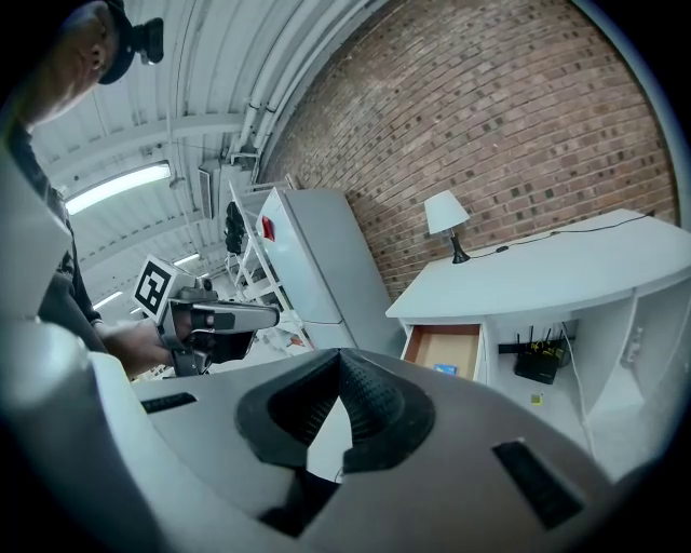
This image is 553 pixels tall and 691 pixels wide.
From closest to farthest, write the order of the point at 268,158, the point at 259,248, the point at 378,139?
the point at 378,139
the point at 259,248
the point at 268,158

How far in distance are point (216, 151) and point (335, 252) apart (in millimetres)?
2263

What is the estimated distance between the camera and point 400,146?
0.849 m

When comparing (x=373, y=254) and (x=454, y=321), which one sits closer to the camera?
(x=454, y=321)

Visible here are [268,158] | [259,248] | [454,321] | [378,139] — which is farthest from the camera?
[268,158]

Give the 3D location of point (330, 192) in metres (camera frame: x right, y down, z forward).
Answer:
(-0.078, -0.563, 1.114)

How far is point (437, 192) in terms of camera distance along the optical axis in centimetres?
82.9

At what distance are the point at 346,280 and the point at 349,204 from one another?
26.04 inches

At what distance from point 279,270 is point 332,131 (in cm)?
121.8

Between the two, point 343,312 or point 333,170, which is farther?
point 333,170

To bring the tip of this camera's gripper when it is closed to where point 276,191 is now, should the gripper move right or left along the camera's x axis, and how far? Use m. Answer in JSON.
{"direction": "left", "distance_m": 0.356}

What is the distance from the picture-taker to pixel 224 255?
4372 millimetres

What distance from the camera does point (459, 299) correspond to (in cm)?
48.3

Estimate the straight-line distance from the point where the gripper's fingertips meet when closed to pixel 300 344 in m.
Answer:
2.160

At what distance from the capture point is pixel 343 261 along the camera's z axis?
3.463 ft

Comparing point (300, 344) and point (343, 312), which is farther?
point (300, 344)

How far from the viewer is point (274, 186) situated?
1.543 m

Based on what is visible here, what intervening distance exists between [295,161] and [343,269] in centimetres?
136.3

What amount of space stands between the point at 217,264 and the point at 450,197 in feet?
18.491

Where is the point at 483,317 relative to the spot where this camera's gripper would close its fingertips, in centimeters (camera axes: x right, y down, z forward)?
(45.7, 9.6, 30.6)

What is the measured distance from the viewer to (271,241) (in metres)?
1.088

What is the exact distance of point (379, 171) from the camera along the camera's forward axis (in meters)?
1.013

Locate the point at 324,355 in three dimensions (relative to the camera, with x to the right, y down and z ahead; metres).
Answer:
(-0.011, 0.054, 0.095)

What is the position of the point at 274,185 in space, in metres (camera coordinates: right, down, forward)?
(-0.704, -0.898, 1.535)

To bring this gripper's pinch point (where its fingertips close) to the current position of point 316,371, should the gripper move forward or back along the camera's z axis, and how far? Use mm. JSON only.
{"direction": "back", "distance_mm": 26}

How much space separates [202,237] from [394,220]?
4.730 m

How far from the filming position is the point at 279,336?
6.856ft
